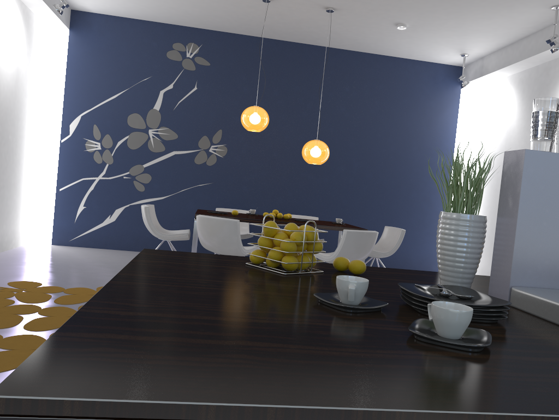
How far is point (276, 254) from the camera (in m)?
1.562
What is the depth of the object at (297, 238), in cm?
158.6
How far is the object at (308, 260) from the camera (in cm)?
166.1
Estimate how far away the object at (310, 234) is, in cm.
162.3
